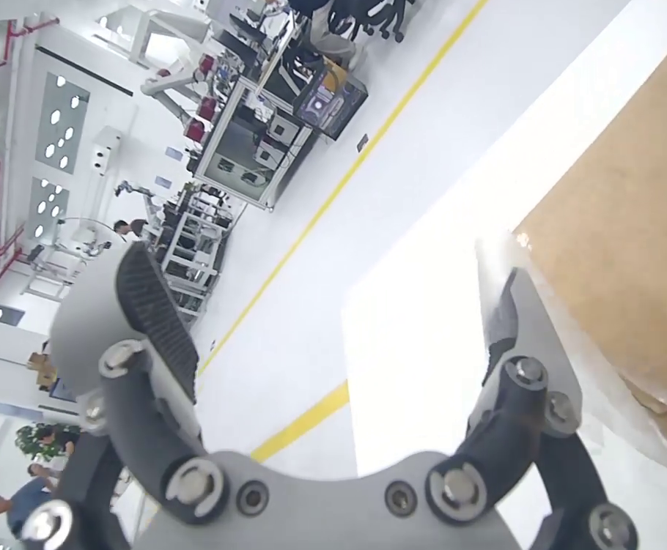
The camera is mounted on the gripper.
Question: distance from camera to pixel x=273, y=462 (metres)? Answer in JSON.
Answer: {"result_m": 1.87}

Question: Is pixel x=289, y=431 or is pixel x=67, y=234 the farther one from the camera? Answer in JSON.
Answer: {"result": "pixel x=67, y=234"}

Question: Depth of pixel x=94, y=157 minus depth of pixel x=363, y=7 (metres)? Answer in JSON.
Answer: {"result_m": 3.26}

